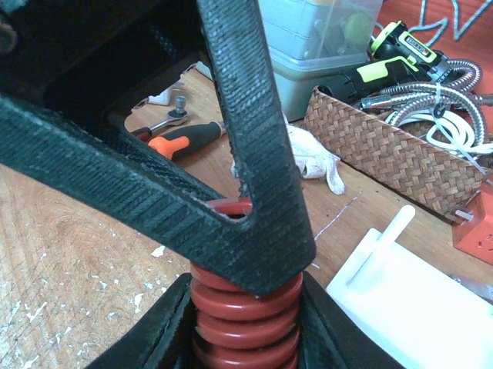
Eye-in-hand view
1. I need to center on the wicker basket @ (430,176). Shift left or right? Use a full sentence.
To grasp the wicker basket @ (430,176), the jaws have to slide right.
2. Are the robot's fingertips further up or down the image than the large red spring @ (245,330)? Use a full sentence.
In the image, the robot's fingertips appear further up.
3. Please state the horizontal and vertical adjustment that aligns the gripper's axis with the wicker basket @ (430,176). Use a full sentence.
In the tool frame, pointing the fingers straight at the wicker basket @ (430,176) calls for a shift of 0.238 m to the right and 0.095 m down.
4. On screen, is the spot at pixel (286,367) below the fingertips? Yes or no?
Yes.
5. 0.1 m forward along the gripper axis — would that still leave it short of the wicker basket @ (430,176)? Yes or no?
Yes
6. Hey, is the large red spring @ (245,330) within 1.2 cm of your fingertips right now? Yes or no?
No
